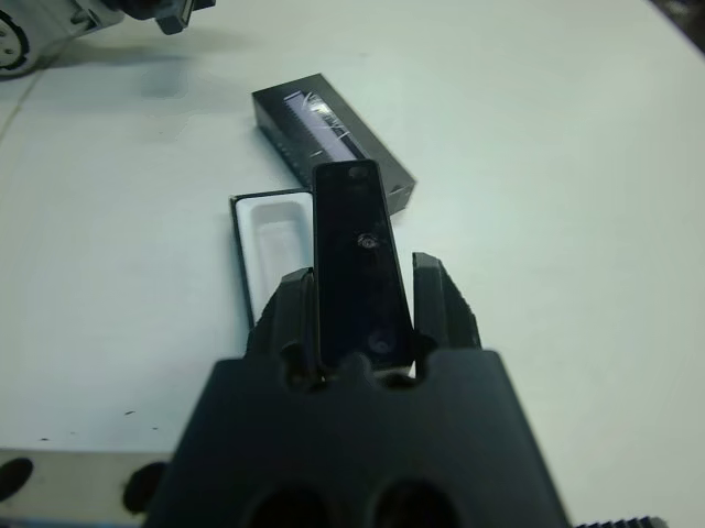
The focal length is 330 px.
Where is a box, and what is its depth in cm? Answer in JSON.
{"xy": [310, 123], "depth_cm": 20.9}
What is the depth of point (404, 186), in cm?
19.8
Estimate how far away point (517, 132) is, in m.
0.274
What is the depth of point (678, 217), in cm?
25.9
